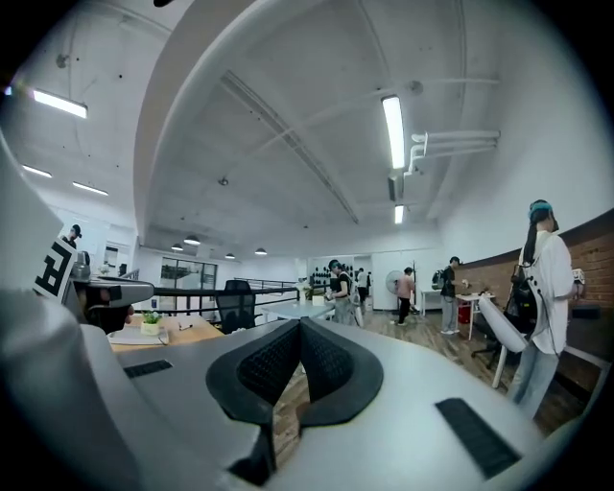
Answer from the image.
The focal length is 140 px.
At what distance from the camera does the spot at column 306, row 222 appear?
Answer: Approximately 239.9 in.
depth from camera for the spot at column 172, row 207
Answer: Approximately 167.0 in.
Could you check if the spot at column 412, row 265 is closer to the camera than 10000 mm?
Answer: Yes.
